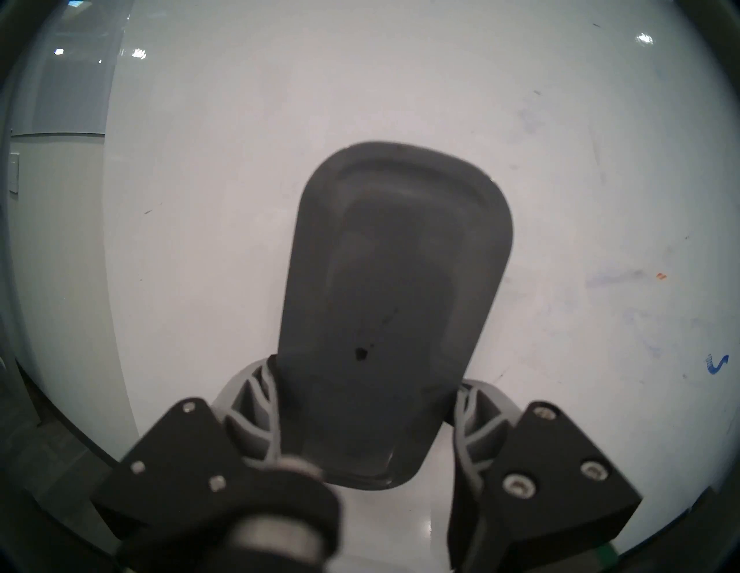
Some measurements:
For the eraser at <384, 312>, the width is 0.065 m.
